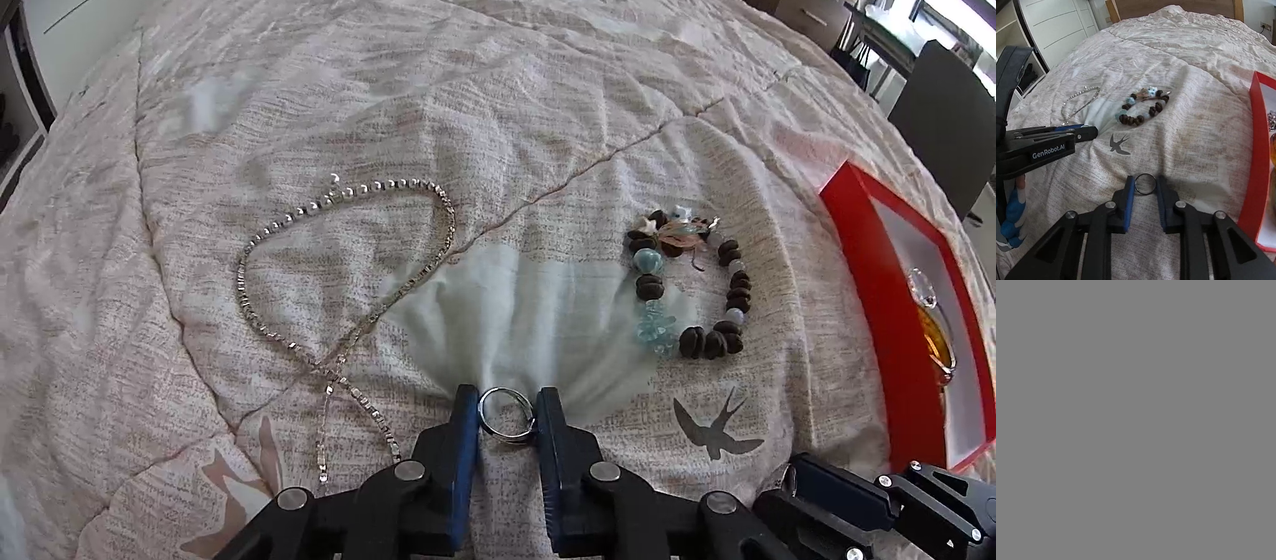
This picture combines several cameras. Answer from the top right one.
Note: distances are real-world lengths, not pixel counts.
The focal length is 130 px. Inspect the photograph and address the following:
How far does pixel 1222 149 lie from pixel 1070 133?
14.0 centimetres

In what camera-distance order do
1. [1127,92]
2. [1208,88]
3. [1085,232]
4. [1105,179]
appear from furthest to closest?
[1127,92] > [1208,88] > [1105,179] > [1085,232]

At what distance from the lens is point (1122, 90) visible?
0.623 feet

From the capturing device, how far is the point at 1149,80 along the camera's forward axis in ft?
0.614

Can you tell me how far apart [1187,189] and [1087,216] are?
7.4cm

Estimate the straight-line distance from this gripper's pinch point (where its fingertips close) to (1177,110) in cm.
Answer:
7.8

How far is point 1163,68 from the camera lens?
0.656 feet

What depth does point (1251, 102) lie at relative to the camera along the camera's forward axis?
4.50 inches

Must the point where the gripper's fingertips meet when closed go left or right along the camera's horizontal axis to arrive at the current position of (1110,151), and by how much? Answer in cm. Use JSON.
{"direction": "left", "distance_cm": 3.6}

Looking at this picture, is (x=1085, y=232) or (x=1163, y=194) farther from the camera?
(x=1163, y=194)

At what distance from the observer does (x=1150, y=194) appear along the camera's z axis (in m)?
0.099

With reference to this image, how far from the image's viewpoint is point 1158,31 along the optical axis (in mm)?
470

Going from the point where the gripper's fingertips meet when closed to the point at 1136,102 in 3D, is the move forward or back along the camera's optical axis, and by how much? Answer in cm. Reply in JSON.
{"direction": "forward", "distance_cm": 3.7}

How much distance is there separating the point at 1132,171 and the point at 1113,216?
4.9 cm

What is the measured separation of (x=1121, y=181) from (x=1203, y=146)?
0.259 feet

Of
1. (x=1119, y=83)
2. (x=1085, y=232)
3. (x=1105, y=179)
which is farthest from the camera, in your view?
(x=1119, y=83)

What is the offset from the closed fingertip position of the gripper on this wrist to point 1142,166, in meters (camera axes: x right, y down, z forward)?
(-0.005, -0.018, -0.015)

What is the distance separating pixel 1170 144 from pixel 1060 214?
0.139m

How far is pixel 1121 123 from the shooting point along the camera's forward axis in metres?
0.149

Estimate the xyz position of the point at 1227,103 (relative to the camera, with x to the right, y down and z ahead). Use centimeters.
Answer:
(10.8, -4.5, 12.6)

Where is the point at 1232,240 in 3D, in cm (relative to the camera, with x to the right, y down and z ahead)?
(5.0, 5.4, 4.0)

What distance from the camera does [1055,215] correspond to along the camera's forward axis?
113mm

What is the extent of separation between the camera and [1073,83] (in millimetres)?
277

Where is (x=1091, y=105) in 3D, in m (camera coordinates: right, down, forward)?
(-0.068, -0.052, 0.189)

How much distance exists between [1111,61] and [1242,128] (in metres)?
0.309

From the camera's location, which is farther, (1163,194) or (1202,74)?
(1202,74)

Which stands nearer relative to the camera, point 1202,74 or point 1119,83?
point 1202,74
